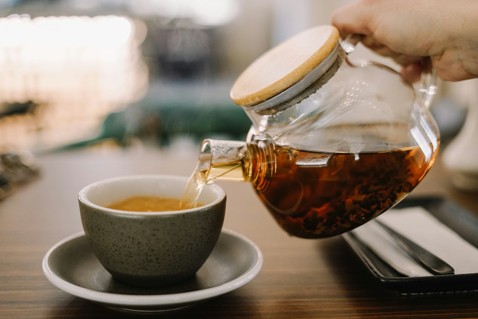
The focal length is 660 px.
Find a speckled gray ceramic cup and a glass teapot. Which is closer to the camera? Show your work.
Speckled gray ceramic cup: at (150, 231), depth ≈ 39.8 cm
Glass teapot: at (325, 136), depth ≈ 43.9 cm
Compare the depths: 39.8 < 43.9
Answer: speckled gray ceramic cup
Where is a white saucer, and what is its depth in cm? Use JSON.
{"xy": [110, 291], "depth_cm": 41.5}
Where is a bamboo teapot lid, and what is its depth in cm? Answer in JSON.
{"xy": [284, 65], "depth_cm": 43.9}
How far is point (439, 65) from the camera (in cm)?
53.9
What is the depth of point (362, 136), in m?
0.438
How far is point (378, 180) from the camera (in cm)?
43.0
